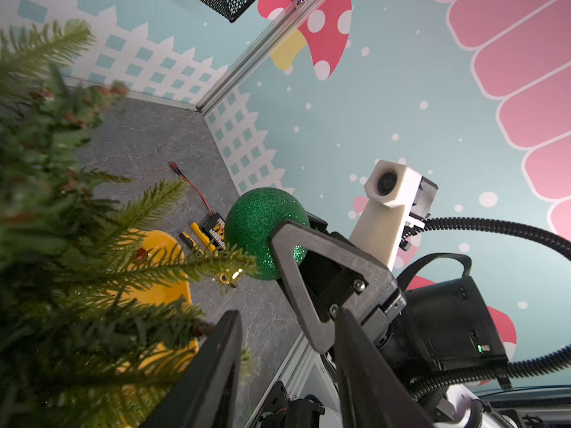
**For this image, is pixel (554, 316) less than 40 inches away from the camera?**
yes

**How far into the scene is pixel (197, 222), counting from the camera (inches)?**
23.2

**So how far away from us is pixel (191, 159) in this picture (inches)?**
25.7

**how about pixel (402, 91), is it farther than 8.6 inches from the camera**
yes

